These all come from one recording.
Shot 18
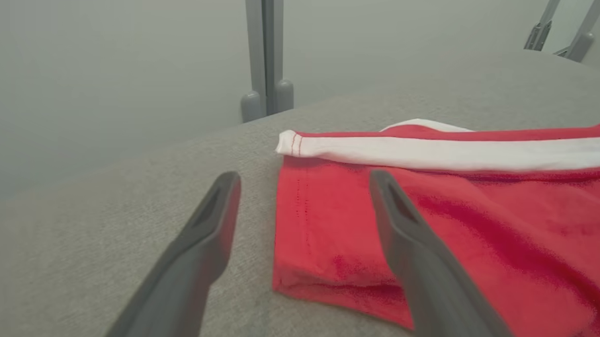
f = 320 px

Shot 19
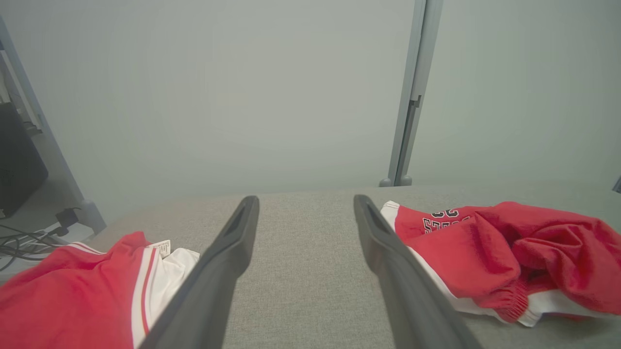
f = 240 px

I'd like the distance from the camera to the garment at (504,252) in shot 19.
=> Around 239 millimeters.
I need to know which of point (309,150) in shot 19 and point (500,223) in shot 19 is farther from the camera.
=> Point (309,150) in shot 19.
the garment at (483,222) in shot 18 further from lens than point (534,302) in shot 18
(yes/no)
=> Yes.
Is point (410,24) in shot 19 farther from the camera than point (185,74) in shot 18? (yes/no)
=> Yes.
